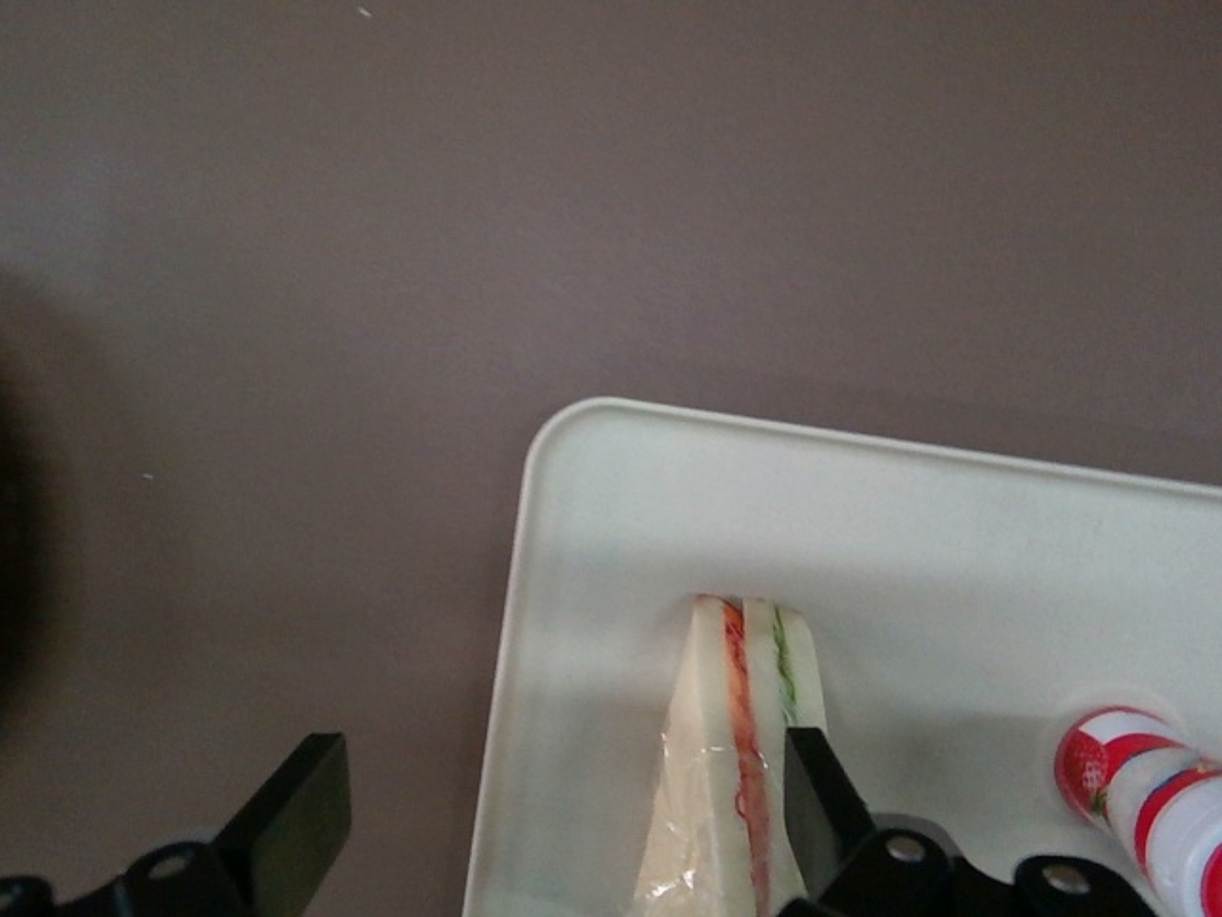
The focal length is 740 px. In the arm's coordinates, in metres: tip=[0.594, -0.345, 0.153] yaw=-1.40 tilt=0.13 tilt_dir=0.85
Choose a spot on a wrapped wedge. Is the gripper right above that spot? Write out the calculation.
Wrapped wedge: pixel (736, 765)
Going straight down, the gripper lands at: (616, 573)
Gap right in the picture ≈ 0.045 m
Gap up in the picture ≈ -0.055 m
Picture right, in the arm's axes = (cos(yaw), sin(yaw)) = (cos(-1.40), sin(-1.40)) = (0.170, -0.985)
Picture up, in the arm's axes = (-sin(yaw), cos(yaw)) = (0.985, 0.170)
Move = gap right × picture right + gap up × picture up = 0.045 × (0.170, -0.985) + (-0.055) × (0.985, 0.170) = (-0.047, -0.054) m
New position = tip + move = (0.594, -0.345) + (-0.047, -0.054) = (0.547, -0.399) m
Length of the move = √((-0.047)² + (-0.054)²) = 0.072 m
Lined up (within 0.02 m)? 0.072 ≥ 0.02, so no
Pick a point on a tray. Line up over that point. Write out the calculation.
Tray: pixel (917, 554)
Going straight down, the gripper lands at: (616, 573)
Gap right in the picture ≈ 0.123 m
Gap up in the picture ≈ 0.007 m
Picture right, in the arm's axes = (cos(yaw), sin(yaw)) = (cos(-1.40), sin(-1.40)) = (0.170, -0.985)
Picture up, in the arm's axes = (-sin(yaw), cos(yaw)) = (0.985, 0.170)
Move = gap right × picture right + gap up × picture up = 0.123 × (0.170, -0.985) + 0.007 × (0.985, 0.170) = (0.028, -0.120) m
New position = tip + move = (0.594, -0.345) + (0.028, -0.120) = (0.622, -0.465) m
Length of the move = √(0.028² + (-0.120)²) = 0.123 m
Lined up to begin with (within 0.02 m)? 0.123 ≥ 0.02, so no
